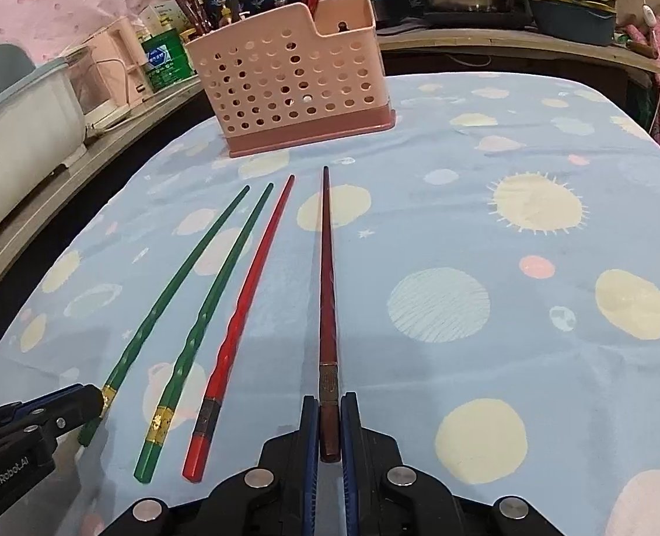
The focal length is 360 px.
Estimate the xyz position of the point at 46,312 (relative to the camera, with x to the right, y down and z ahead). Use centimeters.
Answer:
(-28.1, 3.2, 27.6)

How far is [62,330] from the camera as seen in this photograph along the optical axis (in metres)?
0.243

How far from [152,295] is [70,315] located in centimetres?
10.5

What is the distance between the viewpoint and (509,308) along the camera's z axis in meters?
0.153

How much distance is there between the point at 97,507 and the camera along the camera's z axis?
0.404ft

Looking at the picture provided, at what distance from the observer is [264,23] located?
0.276 metres

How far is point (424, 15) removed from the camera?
2.434ft

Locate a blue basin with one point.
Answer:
(572,19)

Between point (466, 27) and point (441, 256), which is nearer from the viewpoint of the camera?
point (441, 256)

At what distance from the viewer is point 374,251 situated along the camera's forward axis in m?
0.205

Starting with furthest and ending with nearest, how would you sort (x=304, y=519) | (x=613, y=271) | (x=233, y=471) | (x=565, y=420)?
(x=613, y=271) → (x=233, y=471) → (x=565, y=420) → (x=304, y=519)

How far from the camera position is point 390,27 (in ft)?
2.876

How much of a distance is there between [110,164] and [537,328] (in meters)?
0.590

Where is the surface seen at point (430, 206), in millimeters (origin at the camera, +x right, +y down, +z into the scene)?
(63, -40, 222)

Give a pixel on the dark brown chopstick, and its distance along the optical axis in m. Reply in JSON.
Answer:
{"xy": [327, 276], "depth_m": 0.191}

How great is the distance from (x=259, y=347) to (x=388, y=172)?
166 millimetres

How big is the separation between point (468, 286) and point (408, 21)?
3.690 ft

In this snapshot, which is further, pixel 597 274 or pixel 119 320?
pixel 119 320

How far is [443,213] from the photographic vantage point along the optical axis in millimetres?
215
